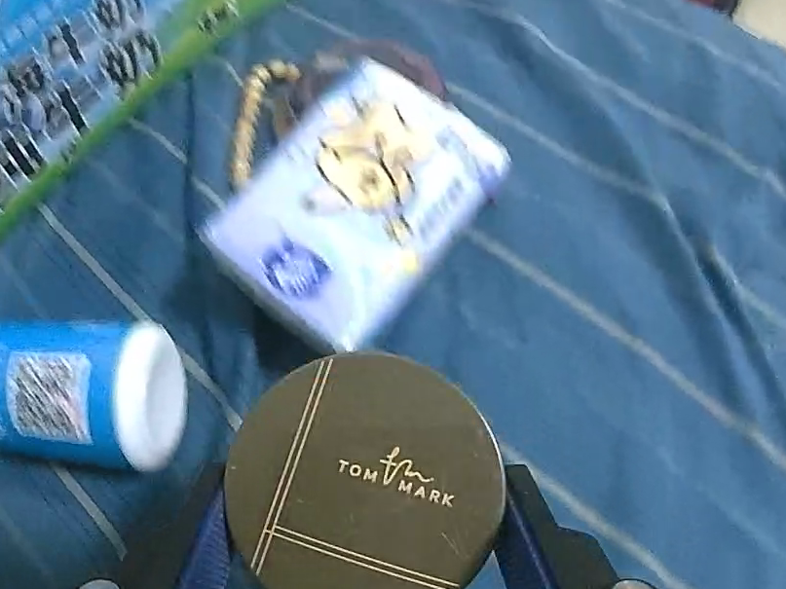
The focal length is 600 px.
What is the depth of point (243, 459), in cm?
11.0
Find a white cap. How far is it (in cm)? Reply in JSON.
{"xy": [153, 397], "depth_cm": 18.3}
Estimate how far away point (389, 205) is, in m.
0.196
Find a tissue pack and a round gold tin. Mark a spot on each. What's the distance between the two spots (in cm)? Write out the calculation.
Tissue pack: pixel (359, 221), depth ~ 19.5 cm
Round gold tin: pixel (366, 489), depth ~ 10.8 cm
Gap in the image plane ~ 6.4 cm
Depth gap = 19.5 - 10.8 = 8.7 cm
Total distance = sqrt(gap in the image plane**2 + depth gap**2) = sqrt(6.4**2 + 8.7**2) = 10.8 cm
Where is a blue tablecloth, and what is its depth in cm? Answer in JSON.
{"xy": [759, 348], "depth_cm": 21.2}
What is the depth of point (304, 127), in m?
0.202
